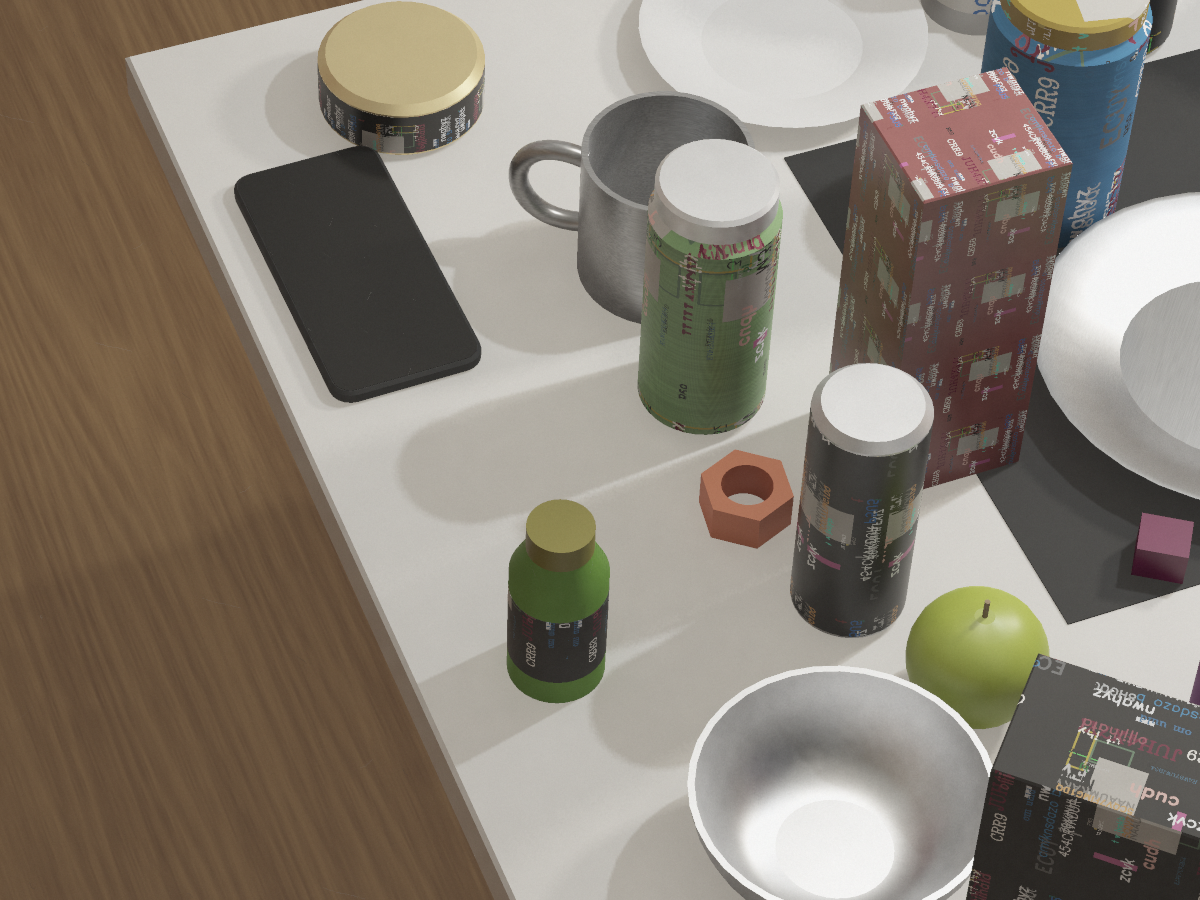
### In terms of distance to the camera, which is greater: the bowl seen at (839,789) or the spot at pixel (225,327)?
The spot at pixel (225,327)

### For the log: distance between the bowl seen at (839,789) and the box seen at (954,258)?
0.24 meters

### In the actual world, the bottle seen at (558,605) is how far from the phone seen at (356,274)?
0.28 meters

